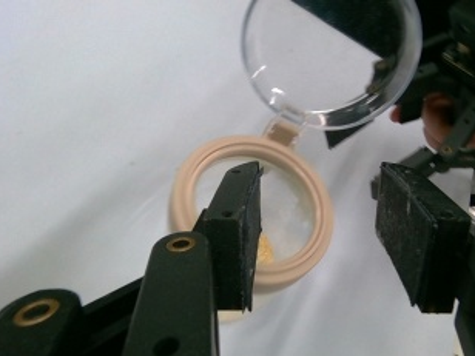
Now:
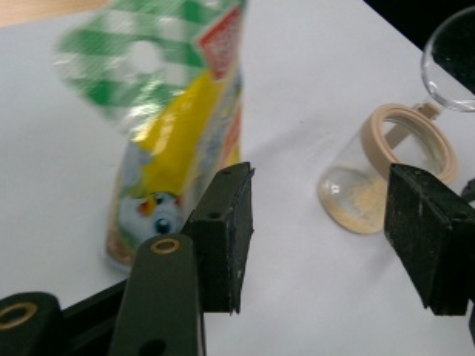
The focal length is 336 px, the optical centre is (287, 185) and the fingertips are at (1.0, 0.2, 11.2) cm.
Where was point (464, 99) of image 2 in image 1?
[326, 106]
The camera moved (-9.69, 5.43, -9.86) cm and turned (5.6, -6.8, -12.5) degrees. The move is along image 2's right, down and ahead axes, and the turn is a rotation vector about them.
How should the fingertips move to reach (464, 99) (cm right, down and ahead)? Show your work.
Match in image 1: (326, 106)
Lens distortion: small
Corrected for the turn = (326, 106) rotated by (-5.6, 6.8, 12.5) degrees = (379, 153)
Shift in x = 379 − 464 = -85 px
Pixels from centre = 379 − 287 = 92 px
Depth = (focal length × move right − pixels from centre × move ahead) / shift = (336 × (-9.69) − 92 × (-9.86)) / (-85) = (-3255.84 − (-907.12)) / (-85) = -2348.72 / (-85) = 27.6 cm
Right of the camera ≈ 14.7 cm
Down from the camera ≈ -7.1 cm
From the fingertips = (right, down, depth) − fingertips = (14.7, -7.1, 27.6) − (1.0, 0.2, 11.2) = (13.7, -7.3, 16.4) cm
Would the fingertips close on that exact spot? no
